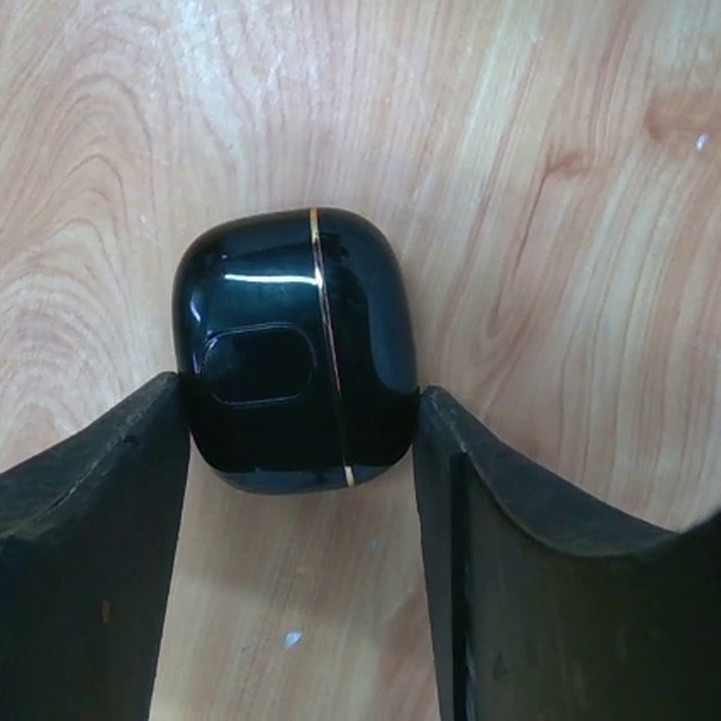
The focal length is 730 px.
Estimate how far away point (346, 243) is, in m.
0.132
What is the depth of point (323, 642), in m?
0.160
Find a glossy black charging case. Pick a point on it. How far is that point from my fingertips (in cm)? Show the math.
Where the fingertips would meet: pixel (301, 398), depth: about 14.9 cm
Glossy black charging case: pixel (290, 297), depth: about 13.0 cm
Ahead = object depth - fingertip depth = 13.0 - 14.9 = -1.9 cm
Right of the fingertips: about -0.1 cm
Down from the fingertips: about -2.0 cm
Distance = sqrt(ahead^2 + right^2 + down^2) = sqrt((-1.9)^2 + (-0.1)^2 + (-2.0)^2) = 2.8 cm
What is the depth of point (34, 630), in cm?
6.9
